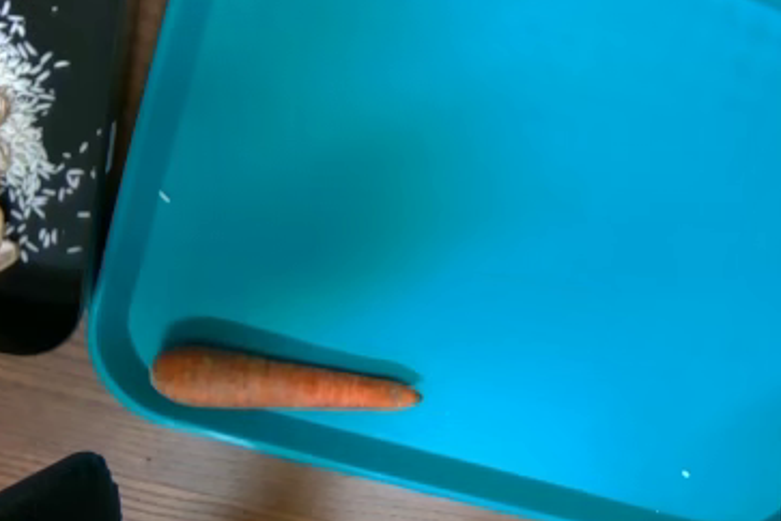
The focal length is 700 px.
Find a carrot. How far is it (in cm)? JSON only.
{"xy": [203, 375], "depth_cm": 32.6}
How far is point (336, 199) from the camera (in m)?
0.334
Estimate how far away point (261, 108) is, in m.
0.318
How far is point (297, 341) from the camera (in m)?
0.351
